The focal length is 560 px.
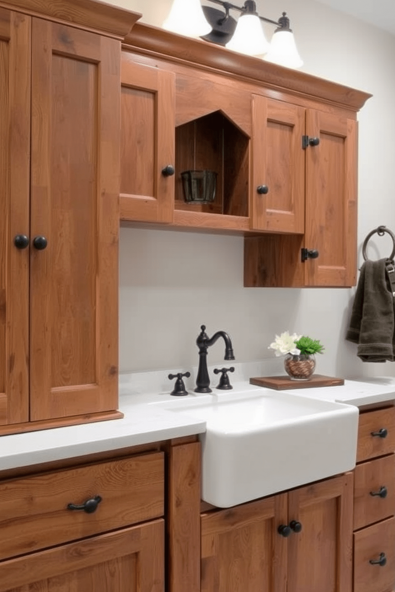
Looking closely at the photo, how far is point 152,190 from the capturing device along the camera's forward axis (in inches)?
71.6

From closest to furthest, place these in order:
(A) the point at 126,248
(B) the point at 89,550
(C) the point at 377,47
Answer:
1. (B) the point at 89,550
2. (A) the point at 126,248
3. (C) the point at 377,47

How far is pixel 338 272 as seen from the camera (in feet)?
7.66

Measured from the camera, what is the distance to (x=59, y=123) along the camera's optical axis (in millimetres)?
1486

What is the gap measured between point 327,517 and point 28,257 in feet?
4.31

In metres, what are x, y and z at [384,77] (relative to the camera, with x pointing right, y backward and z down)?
(0.98, -2.96, -1.15)

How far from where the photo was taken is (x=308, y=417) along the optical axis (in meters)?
1.70

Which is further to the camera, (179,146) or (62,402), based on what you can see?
(179,146)

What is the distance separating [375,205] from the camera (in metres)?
2.91

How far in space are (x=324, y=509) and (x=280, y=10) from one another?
6.85 ft

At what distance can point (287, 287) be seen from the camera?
2.31m

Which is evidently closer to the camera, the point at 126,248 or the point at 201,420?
the point at 201,420

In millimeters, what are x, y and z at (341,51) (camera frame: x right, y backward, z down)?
(701, -2753, -1196)

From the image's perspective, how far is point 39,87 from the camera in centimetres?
144

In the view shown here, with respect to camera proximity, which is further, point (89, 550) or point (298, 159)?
point (298, 159)

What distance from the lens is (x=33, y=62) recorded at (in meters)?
1.43

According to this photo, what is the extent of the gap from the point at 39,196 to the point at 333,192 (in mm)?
1306

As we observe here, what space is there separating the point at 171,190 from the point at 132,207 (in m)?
0.16

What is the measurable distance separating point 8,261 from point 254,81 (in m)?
1.19

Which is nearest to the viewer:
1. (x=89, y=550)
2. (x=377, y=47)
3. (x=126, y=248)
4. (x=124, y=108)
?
(x=89, y=550)

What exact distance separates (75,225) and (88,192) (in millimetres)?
100

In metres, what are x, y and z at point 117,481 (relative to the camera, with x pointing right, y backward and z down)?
(-0.20, -1.42, 0.47)

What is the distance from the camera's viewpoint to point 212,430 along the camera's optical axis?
5.07 ft
